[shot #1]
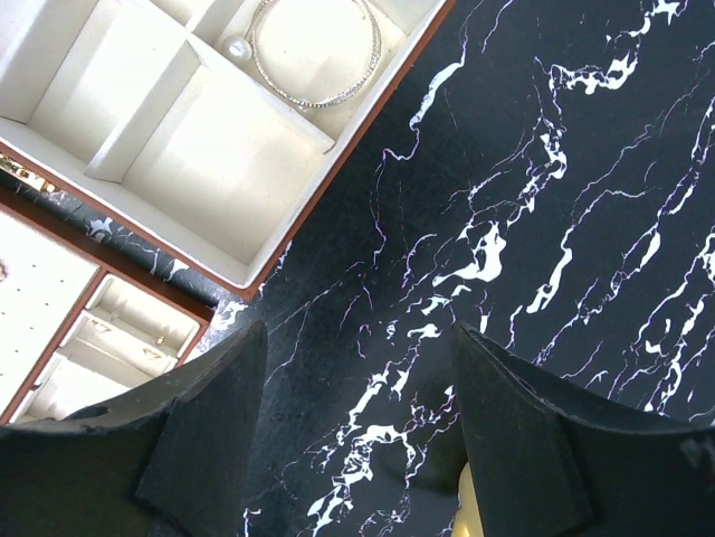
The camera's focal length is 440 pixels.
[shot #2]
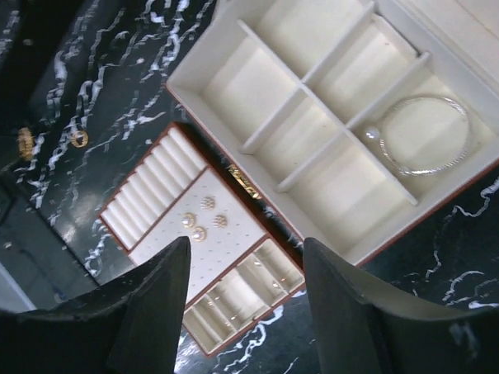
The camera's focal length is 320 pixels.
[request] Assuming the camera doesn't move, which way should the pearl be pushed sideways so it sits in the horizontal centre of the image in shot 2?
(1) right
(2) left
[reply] (2)
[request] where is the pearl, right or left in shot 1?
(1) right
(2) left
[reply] (2)
